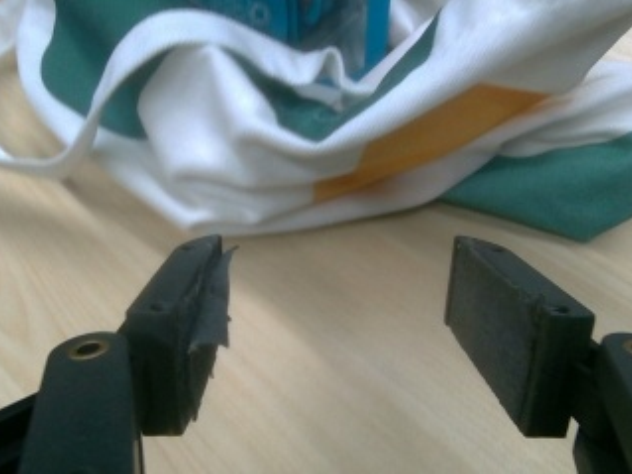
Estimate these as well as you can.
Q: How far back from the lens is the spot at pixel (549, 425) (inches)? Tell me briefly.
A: The depth of the spot at pixel (549, 425) is 2.9 inches.
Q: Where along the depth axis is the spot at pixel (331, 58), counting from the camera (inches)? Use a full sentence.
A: Looking through the camera, the spot at pixel (331, 58) is about 7.1 inches away.
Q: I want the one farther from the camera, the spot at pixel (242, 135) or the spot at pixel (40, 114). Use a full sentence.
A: In this photo, of the spot at pixel (242, 135) and the spot at pixel (40, 114), the more distant one is the spot at pixel (40, 114).
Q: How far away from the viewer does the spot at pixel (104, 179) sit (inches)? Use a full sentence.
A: Seen from the camera, the spot at pixel (104, 179) lies at a depth of 8.4 inches.
